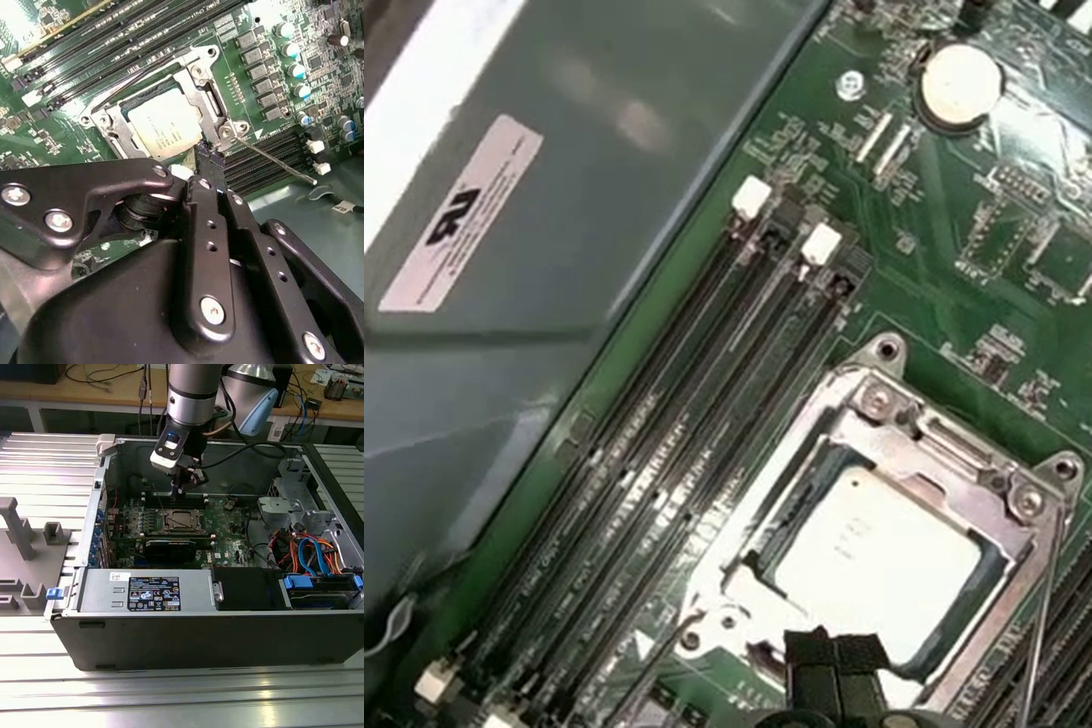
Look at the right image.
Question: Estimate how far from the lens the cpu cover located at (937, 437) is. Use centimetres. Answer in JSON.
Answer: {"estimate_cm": 20.9}

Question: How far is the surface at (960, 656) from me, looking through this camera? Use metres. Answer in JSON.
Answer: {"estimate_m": 0.216}

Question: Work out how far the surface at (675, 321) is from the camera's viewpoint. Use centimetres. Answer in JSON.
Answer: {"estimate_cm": 21.8}

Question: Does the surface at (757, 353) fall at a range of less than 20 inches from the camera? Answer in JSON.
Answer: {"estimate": true}

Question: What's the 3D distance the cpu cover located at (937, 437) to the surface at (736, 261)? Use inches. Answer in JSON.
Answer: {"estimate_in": 2.7}

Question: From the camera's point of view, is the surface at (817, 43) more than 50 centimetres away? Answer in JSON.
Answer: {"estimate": false}

